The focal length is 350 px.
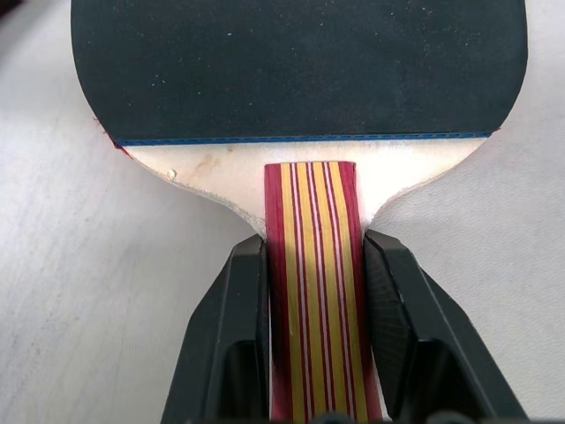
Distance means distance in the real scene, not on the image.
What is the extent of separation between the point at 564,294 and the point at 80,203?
0.164 meters

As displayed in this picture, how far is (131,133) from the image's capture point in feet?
0.325

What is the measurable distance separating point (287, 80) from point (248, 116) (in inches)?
0.63

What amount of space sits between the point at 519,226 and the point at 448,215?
26mm

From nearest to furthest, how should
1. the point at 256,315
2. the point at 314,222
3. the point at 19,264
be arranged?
the point at 256,315 → the point at 314,222 → the point at 19,264

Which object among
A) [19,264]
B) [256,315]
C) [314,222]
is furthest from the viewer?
[19,264]

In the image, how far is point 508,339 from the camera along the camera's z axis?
0.111m

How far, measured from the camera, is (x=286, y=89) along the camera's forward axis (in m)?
0.103

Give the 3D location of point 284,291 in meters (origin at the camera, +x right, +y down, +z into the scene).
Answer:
(0.002, 0.018, 0.080)

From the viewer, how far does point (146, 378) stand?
4.00 inches

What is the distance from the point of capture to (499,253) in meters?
0.118

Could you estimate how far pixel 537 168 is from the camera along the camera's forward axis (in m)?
0.127

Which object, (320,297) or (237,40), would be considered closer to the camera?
(320,297)

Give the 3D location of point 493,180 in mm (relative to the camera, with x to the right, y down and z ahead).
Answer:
(78, -11, 125)

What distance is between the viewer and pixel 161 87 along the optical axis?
0.335ft

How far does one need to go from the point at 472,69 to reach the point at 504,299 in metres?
0.075

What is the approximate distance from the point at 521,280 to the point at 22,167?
17.3cm

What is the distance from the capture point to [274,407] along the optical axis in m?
0.076

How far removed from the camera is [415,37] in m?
0.109

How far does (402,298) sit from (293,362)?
28 mm

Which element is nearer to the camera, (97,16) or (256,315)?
(256,315)

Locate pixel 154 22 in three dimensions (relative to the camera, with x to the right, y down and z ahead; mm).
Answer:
(-38, -58, 105)
